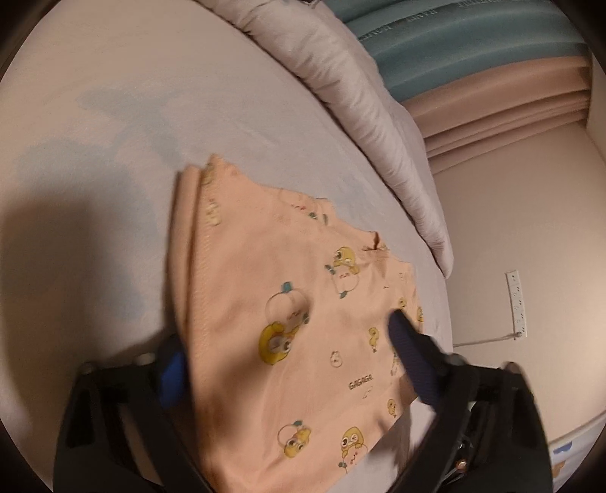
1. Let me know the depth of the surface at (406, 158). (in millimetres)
Approximately 389 millimetres
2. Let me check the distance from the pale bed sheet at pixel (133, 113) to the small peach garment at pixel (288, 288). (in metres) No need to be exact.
Approximately 0.13 metres
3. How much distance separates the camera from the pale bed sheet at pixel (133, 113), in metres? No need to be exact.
Approximately 0.08 metres
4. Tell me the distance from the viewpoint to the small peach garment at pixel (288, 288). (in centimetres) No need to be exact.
Approximately 13 centimetres
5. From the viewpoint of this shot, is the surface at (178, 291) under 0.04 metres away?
No
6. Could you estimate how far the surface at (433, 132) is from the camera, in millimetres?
Approximately 1102 millimetres
